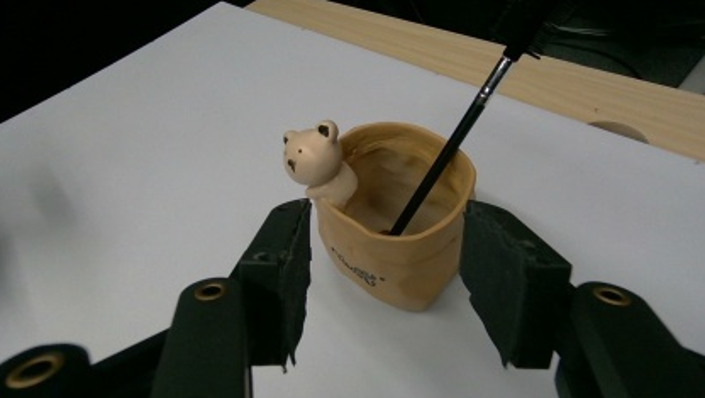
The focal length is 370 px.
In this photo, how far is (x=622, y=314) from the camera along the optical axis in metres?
0.061

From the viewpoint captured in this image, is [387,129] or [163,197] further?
[163,197]

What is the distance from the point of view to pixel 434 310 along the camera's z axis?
0.201 meters

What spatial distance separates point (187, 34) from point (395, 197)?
0.441 meters

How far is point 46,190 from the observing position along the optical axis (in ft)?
1.133

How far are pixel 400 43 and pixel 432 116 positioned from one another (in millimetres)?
165

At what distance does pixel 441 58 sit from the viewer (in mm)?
388

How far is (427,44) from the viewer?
410 millimetres

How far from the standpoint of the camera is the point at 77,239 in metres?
0.294

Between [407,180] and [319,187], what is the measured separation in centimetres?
6.7

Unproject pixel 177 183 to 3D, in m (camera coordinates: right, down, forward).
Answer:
(-0.150, -0.013, 0.312)

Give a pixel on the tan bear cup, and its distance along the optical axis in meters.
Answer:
[399,221], 0.192 meters

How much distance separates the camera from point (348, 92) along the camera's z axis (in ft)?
1.134

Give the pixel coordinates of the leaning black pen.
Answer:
[453, 138]

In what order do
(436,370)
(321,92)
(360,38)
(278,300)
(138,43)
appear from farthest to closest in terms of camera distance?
(138,43)
(360,38)
(321,92)
(436,370)
(278,300)

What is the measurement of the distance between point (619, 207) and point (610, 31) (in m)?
1.502

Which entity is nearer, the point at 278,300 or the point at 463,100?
the point at 278,300

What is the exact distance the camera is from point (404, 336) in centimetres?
19.6

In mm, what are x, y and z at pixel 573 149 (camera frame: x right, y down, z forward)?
(152, -34, 252)
